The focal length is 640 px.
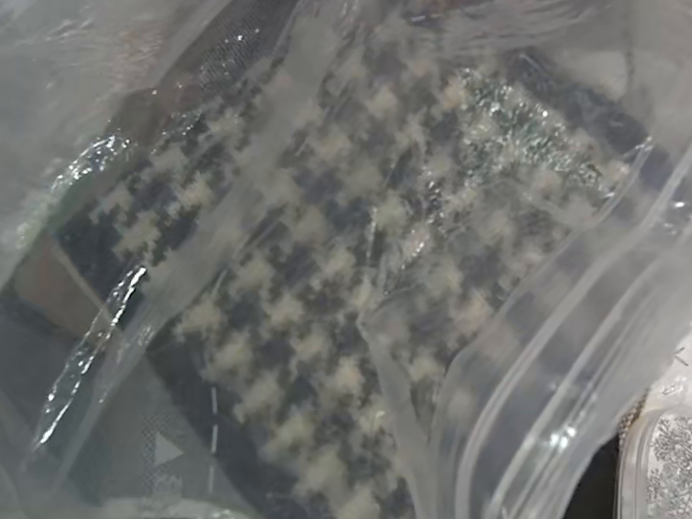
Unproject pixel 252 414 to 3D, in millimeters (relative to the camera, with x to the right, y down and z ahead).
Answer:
(-32, 55, 260)

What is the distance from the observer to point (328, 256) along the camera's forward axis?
10.39 inches

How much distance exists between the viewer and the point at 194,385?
268 mm

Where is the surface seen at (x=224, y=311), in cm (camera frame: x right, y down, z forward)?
(-4.4, 1.9, 27.0)

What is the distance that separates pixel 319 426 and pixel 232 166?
105 mm

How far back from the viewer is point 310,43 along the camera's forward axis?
26.4 cm

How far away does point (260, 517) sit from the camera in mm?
255

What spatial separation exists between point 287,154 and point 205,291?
0.199 ft

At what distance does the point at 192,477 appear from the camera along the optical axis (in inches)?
10.60

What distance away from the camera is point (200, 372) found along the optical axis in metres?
0.268

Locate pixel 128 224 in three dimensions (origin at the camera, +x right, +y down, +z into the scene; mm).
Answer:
(-83, -14, 283)

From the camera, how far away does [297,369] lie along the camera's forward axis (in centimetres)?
25.9

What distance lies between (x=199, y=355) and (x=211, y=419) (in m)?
0.024

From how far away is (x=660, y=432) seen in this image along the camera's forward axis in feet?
0.995

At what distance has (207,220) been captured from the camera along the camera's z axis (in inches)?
10.88
